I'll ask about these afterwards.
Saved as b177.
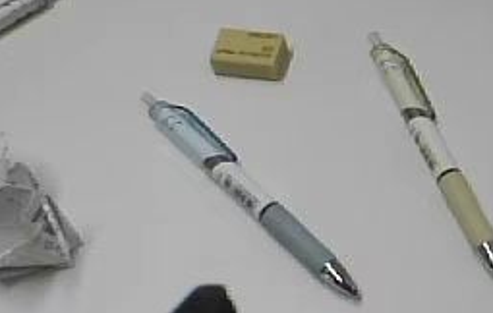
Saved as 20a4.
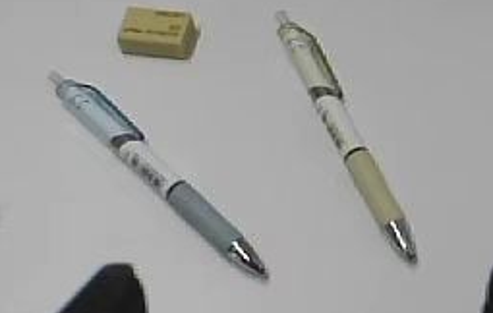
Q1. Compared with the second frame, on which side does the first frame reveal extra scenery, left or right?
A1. left

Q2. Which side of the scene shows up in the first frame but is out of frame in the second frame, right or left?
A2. left

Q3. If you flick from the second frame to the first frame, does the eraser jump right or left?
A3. right

